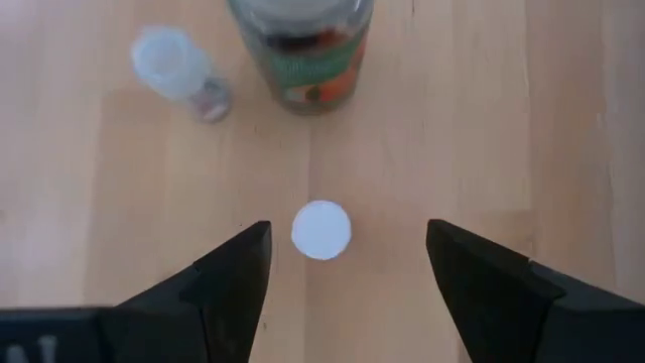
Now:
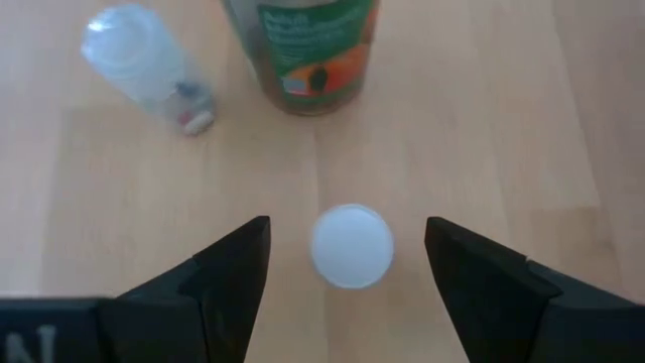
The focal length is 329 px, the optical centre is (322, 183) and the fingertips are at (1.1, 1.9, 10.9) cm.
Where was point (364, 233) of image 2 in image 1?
[331, 223]
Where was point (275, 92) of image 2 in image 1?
[280, 99]
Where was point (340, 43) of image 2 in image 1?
[331, 72]
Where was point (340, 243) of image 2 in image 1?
[313, 231]
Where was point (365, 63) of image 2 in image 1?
[355, 78]
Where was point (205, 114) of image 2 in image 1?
[221, 106]
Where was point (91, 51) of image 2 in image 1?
[139, 64]
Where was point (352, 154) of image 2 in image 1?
[339, 151]
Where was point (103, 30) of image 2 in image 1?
[149, 48]
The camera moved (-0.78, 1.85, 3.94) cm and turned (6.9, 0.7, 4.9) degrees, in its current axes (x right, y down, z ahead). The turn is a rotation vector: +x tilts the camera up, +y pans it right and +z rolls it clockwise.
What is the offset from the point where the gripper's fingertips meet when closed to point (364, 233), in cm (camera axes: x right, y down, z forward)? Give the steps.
In image 1: (331, 223)
Lens distortion: small
Corrected for the turn = (331, 223) rotated by (-6.9, -0.7, -4.9) degrees = (332, 263)
Shift in x = 332 − 364 = -32 px
Pixels from centre = 332 − 322 = 10 px
Depth = (focal length × move right − pixels from centre × move ahead) / shift = (329 × (-0.78) − 10 × 3.94) / (-32) = (-256.62 − 39.4) / (-32) = -296.02 / (-32) = 9.3 cm
Right of the camera = (x − centre x) × depth / focal length = (364 − 322) × 9.3 / 329 = 1.2 cm
Down from the camera = (y − centre y) × depth / focal length = (233 − 183) × 9.3 / 329 = 1.4 cm
Offset = (right, down, depth) − fingertips = (1.2, 1.4, 9.3) − (1.1, 1.9, 10.9) = (0.1, -0.5, -1.6) cm
Between the fingers? yes
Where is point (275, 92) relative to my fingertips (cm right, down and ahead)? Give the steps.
In image 1: (280, 99)
Lens distortion: small
Corrected for the turn = (280, 99) rotated by (-6.9, -0.7, -4.9) degrees = (272, 144)
Shift in y = 144 − 92 = 52 px
Pixels from centre = 144 − 183 = -39 px
Depth = (focal length × move down − pixels from centre × move ahead) / shift = (329 × 1.85 − (-39) × 3.94) / 52 = (608.65 − (-153.66)) / 52 = 762.31 / 52 = 14.7 cm
Right of the camera = (x − centre x) × depth / focal length = (275 − 322) × 14.7 / 329 = -2.1 cm
Down from the camera = (y − centre y) × depth / focal length = (92 − 183) × 14.7 / 329 = -4.1 cm
Offset = (right, down, depth) − fingertips = (-2.1, -4.1, 14.7) − (1.1, 1.9, 10.9) = (-3.2, -6.0, 3.8) cm
Between the fingers? no
